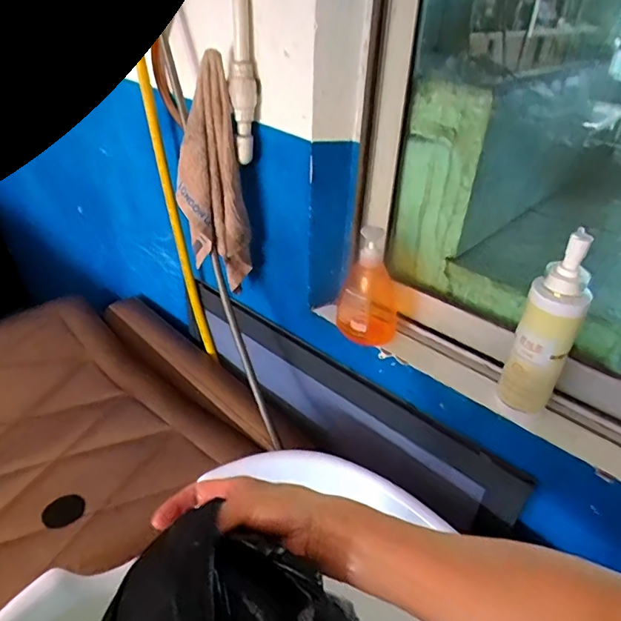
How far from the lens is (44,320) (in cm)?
120.6

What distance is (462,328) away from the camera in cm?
73.8

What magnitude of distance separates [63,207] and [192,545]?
127.7 centimetres

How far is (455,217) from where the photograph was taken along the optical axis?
2.340 feet

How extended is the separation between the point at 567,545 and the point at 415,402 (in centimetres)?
25.8

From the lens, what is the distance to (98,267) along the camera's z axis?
1388mm

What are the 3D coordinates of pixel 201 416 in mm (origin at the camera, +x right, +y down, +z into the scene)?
(-216, 208, 975)

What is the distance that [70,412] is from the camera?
99.3cm

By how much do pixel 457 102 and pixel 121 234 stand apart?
0.889 metres

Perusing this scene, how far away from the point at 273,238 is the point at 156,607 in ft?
1.989

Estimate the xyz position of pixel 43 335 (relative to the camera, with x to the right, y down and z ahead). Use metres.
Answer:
(-0.632, 0.059, 1.169)

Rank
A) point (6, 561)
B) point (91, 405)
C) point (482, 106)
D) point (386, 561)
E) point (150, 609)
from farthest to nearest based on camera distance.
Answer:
point (91, 405) > point (6, 561) > point (482, 106) > point (386, 561) > point (150, 609)

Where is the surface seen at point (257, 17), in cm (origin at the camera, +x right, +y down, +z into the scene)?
(-6.9, -38.3, 64.6)

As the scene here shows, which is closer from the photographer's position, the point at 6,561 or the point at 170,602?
the point at 170,602

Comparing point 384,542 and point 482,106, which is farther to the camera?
point 482,106

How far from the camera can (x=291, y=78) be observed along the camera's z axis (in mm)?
654

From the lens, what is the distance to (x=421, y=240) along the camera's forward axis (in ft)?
2.491

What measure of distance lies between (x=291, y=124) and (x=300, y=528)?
1.750 feet

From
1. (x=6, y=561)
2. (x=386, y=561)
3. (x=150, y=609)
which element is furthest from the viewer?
(x=6, y=561)

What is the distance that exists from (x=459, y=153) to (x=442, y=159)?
0.087ft

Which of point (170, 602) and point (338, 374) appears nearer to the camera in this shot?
point (170, 602)

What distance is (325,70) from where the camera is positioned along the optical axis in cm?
62.8

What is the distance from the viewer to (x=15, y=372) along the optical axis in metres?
1.081
